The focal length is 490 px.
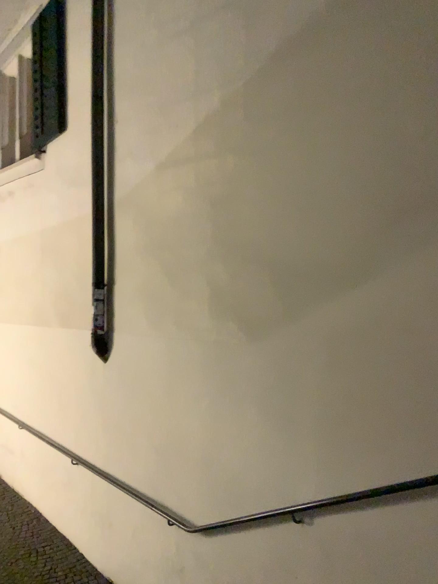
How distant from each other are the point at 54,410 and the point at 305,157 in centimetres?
369

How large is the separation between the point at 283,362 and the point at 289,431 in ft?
1.11

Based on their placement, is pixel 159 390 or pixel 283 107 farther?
pixel 159 390

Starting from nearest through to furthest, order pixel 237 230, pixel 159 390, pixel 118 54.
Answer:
1. pixel 237 230
2. pixel 159 390
3. pixel 118 54

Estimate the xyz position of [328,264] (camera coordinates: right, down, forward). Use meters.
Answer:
(0.51, -0.10, 2.25)

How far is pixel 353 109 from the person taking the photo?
83.0 inches

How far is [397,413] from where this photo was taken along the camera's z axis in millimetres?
1975

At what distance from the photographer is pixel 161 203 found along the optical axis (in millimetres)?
3307

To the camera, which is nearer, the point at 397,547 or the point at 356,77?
the point at 397,547

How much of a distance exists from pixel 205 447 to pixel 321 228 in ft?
5.01

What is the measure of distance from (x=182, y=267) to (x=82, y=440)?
2.14 m

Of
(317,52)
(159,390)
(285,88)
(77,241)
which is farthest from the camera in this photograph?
(77,241)

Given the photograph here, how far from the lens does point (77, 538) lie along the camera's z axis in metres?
4.41

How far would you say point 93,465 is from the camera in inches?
162

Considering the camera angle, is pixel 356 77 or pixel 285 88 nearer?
pixel 356 77

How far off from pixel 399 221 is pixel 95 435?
315 cm

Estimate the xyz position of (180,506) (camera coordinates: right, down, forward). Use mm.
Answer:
(-247, 1440, 3170)

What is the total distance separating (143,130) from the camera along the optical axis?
3.46 metres

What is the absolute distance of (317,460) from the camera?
229cm

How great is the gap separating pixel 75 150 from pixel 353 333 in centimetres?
343

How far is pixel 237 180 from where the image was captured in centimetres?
271

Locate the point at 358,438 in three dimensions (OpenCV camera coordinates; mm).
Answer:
(610, 663, 2117)

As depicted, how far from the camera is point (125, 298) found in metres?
3.71
